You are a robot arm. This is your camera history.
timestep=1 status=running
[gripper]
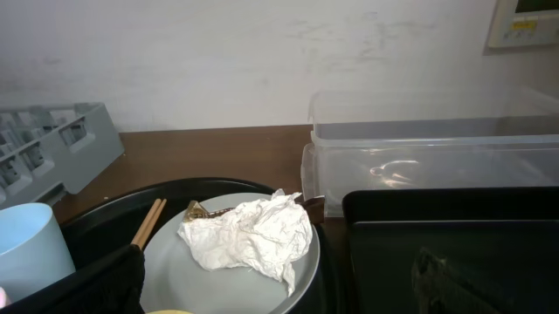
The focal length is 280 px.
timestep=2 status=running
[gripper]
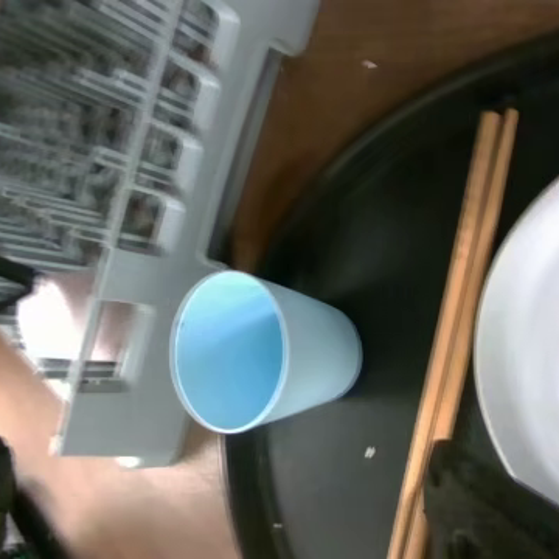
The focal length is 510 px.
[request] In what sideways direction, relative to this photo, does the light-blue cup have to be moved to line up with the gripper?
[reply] left
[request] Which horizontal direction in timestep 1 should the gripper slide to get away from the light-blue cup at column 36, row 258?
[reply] right
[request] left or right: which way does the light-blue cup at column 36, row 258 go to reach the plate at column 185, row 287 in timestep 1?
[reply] right
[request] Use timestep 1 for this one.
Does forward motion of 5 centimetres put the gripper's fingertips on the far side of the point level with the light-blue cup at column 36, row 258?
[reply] no
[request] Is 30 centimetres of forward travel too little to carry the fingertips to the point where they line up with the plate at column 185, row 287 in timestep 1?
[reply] no
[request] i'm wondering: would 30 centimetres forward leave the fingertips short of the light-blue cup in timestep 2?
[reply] no
